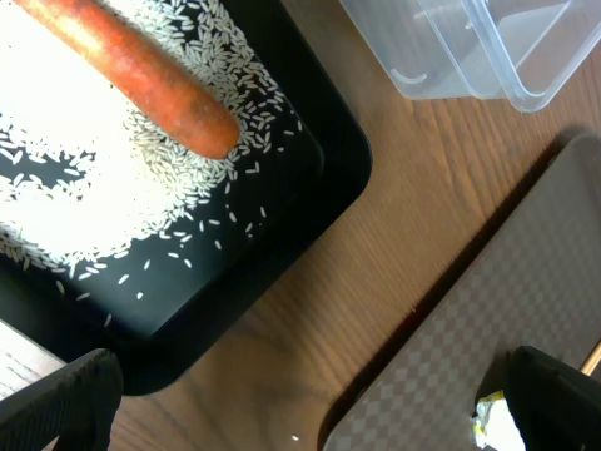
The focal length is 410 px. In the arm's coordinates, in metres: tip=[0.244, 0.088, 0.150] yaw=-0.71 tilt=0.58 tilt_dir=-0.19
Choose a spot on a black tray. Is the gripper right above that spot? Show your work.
Black tray: at (164, 330)
Spot straight below the gripper: (175, 240)
Error right in the picture ≈ -0.009 m
Error up in the picture ≈ -0.051 m
Picture right, in the arm's axes = (cos(yaw), sin(yaw)) = (cos(-0.71), sin(-0.71)) = (0.758, -0.652)
Picture up, in the arm's axes = (-sin(yaw), cos(yaw)) = (0.652, 0.758)
Move = error right × picture right + error up × picture up = -0.009 × (0.758, -0.652) + (-0.051) × (0.652, 0.758) = (-0.040, -0.033) m
Goal = tip + move = (0.244, 0.088) + (-0.040, -0.033) = (0.204, 0.055) m
Distance to move = √((-0.040)² + (-0.033)²) = 0.052 m
Lined up (within 0.02 m)? 0.052 ≥ 0.02, so no
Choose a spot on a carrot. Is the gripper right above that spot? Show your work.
Carrot: at (148, 75)
Spot straight below the gripper: (175, 240)
Error right in the picture ≈ -0.013 m
Error up in the picture ≈ 0.084 m
Picture right, in the arm's axes = (cos(yaw), sin(yaw)) = (cos(-0.71), sin(-0.71)) = (0.758, -0.652)
Picture up, in the arm's axes = (-sin(yaw), cos(yaw)) = (0.652, 0.758)
Move = error right × picture right + error up × picture up = -0.013 × (0.758, -0.652) + 0.084 × (0.652, 0.758) = (0.045, 0.072) m
Goal = tip + move = (0.244, 0.088) + (0.045, 0.072) = (0.289, 0.160) m
Distance to move = √(0.045² + 0.072²) = 0.085 m
Lined up (within 0.02 m)? 0.085 ≥ 0.02, so no
